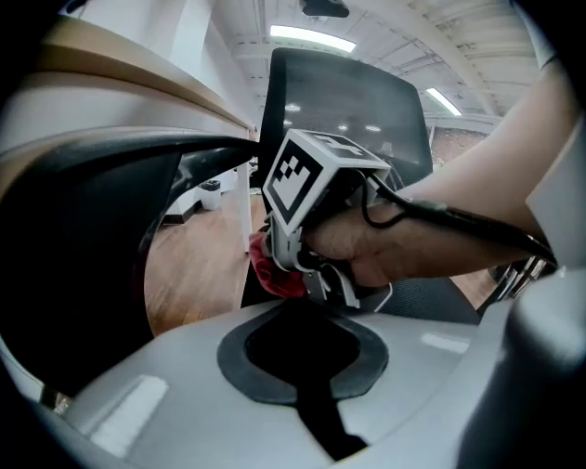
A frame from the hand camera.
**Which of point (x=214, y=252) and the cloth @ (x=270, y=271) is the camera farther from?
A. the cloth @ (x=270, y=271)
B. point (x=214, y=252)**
B. point (x=214, y=252)

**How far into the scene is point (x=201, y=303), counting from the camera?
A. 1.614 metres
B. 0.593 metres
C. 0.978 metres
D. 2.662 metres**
B. 0.593 metres

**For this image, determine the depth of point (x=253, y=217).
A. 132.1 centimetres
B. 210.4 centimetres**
A. 132.1 centimetres

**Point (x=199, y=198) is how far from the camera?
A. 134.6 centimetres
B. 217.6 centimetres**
A. 134.6 centimetres

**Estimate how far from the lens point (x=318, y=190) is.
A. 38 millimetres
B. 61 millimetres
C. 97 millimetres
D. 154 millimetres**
C. 97 millimetres

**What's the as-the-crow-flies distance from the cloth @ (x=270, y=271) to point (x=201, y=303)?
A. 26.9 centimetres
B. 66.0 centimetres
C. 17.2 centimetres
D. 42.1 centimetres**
B. 66.0 centimetres

